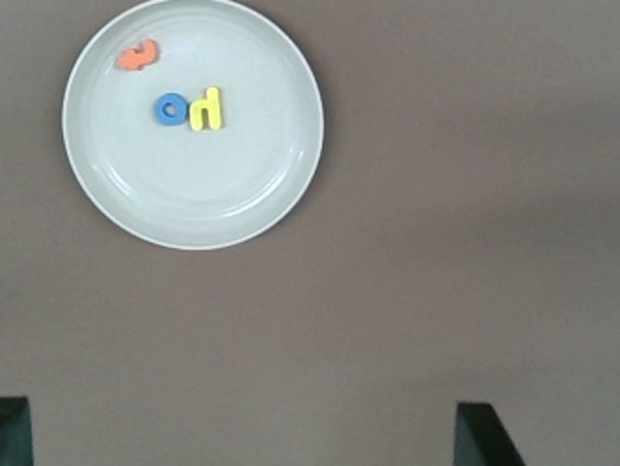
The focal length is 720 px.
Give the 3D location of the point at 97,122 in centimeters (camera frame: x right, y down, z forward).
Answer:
(-16.5, -8.7, 55.1)

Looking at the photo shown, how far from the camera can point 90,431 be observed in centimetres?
66.1

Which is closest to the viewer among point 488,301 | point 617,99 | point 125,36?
point 125,36

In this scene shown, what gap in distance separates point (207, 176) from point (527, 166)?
261mm

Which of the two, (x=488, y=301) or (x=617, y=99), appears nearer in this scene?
(x=617, y=99)

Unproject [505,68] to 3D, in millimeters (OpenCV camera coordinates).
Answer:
(154, -131, 561)

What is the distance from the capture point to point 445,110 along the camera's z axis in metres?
0.571

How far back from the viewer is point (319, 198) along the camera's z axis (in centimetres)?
59.2

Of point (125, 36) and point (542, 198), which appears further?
point (542, 198)

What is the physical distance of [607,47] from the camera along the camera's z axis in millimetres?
558

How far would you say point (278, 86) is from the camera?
55.3cm

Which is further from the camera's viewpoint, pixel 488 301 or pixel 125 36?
pixel 488 301

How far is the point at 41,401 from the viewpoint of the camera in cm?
64.9

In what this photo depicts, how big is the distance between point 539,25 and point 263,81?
0.219 meters

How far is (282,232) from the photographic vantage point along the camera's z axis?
60.1cm

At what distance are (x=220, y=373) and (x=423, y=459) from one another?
0.670 feet

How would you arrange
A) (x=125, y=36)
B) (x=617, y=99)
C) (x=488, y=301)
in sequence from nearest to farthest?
(x=125, y=36)
(x=617, y=99)
(x=488, y=301)

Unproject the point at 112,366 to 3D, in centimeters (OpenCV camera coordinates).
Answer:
(-17.2, 11.5, 63.9)

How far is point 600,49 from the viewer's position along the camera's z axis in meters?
0.559

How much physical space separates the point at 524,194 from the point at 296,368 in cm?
24.5

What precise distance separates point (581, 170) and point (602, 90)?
67 millimetres

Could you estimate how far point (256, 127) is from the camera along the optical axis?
56.6 cm

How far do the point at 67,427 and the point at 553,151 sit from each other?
48.5 centimetres
